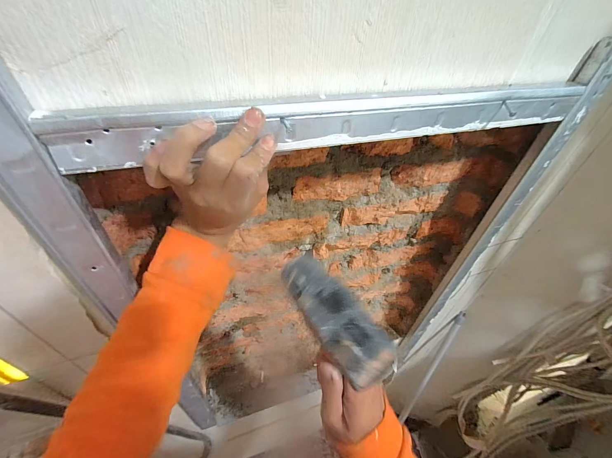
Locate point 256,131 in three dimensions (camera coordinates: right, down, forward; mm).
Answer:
(-37, -73, 206)

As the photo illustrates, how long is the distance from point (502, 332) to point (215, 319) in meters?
0.81

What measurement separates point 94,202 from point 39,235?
2.36 inches

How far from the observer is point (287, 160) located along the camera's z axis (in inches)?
13.56

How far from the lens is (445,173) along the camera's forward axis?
1.490ft

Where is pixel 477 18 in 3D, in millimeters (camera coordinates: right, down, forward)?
(147, -180, 237)

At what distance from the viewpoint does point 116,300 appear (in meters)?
0.29

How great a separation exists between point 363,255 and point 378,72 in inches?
14.98

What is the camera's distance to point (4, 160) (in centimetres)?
17.6

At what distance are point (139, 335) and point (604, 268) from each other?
2.699 feet

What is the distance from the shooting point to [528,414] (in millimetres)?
1127

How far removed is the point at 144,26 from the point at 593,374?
132.0 centimetres

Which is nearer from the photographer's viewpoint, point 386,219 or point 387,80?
point 387,80

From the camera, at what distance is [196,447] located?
93.7cm

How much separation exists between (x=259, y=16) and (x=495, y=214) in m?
0.44

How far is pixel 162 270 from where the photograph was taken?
0.884 feet

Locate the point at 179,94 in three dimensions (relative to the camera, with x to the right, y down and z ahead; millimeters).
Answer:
(-93, -99, 203)

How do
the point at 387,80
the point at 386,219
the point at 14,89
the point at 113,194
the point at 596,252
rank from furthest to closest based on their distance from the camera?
1. the point at 596,252
2. the point at 386,219
3. the point at 113,194
4. the point at 387,80
5. the point at 14,89

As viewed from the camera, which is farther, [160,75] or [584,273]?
[584,273]

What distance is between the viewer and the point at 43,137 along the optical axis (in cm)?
17.9

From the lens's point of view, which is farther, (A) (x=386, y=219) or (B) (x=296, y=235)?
(A) (x=386, y=219)

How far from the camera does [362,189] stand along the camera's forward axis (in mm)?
422

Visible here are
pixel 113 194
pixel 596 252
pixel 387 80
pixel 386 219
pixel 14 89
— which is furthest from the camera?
pixel 596 252
